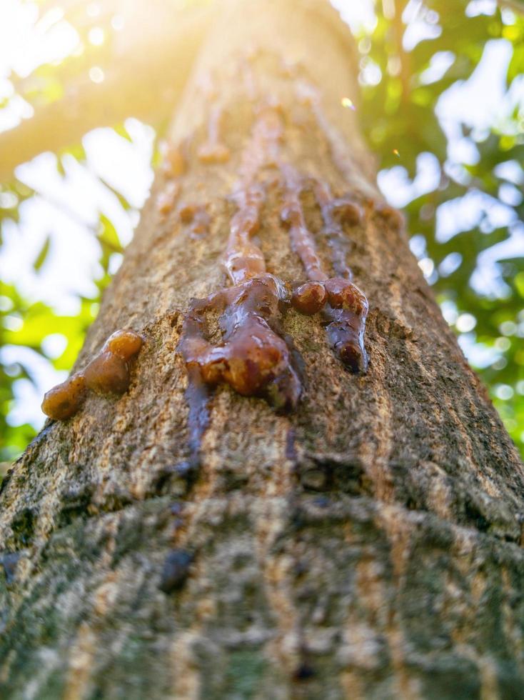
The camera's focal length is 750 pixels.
Of the sticky resin blob at (96, 376) and pixel (209, 601), the shallower in depth is pixel (209, 601).
Of pixel (470, 520) and the amber sap droplet at (107, 373), the shallower in depth is pixel (470, 520).
Of pixel (215, 548) and the brown resin lump at (244, 342), the shallower in depth is pixel (215, 548).
As the crow flies, the brown resin lump at (244, 342) to the sticky resin blob at (96, 376) is 0.055 meters.
Relative to the camera, pixel (427, 538) sits at a depth of 0.196 meters.
Measured in 3D, the distance from pixel (427, 538) to the amber sap droplet at (107, 373) is 0.113 meters.
The estimated distance from pixel (209, 601) to pixel (215, 548) is 0.013 meters.
